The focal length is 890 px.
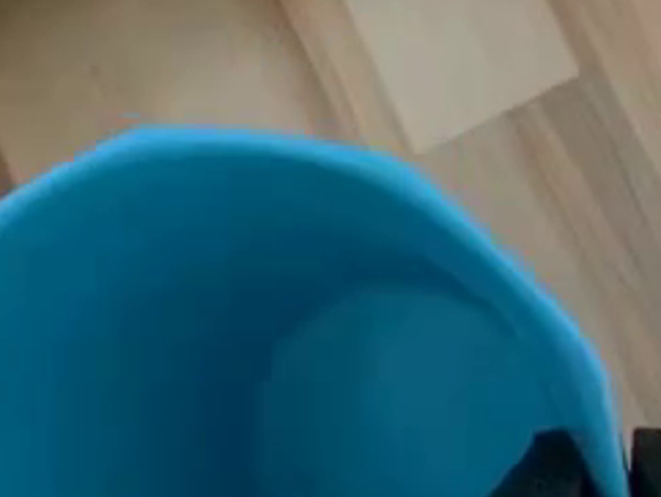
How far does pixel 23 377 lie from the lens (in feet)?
0.424

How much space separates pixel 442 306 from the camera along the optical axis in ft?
0.499

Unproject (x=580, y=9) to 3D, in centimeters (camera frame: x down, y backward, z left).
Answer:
(-5.4, -20.0, -5.6)

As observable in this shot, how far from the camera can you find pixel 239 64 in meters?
0.227

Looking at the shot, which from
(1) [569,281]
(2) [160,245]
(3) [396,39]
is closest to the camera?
(2) [160,245]

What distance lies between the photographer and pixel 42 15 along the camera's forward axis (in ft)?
0.819

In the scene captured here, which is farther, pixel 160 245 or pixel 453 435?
pixel 453 435

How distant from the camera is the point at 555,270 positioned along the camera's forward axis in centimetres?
18.9

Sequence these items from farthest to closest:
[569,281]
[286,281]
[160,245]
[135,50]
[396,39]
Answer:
[135,50], [396,39], [569,281], [286,281], [160,245]

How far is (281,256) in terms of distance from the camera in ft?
0.462

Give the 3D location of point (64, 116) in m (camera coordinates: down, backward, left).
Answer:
(-0.032, -0.241, 0.063)

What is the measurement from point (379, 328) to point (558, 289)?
0.050m

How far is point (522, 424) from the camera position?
0.148m

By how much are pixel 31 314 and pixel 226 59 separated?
4.61 inches

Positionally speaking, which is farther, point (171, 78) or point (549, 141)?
point (171, 78)

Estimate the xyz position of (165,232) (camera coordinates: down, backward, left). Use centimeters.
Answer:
(-0.2, -12.6, 2.1)

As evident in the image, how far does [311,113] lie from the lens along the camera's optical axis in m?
0.218

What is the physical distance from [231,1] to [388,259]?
0.367 feet

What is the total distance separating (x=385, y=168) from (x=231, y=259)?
0.048 meters

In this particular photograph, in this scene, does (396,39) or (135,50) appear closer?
(396,39)

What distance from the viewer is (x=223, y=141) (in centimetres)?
10.6

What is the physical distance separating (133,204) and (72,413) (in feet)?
0.123

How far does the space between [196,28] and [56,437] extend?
4.96 inches
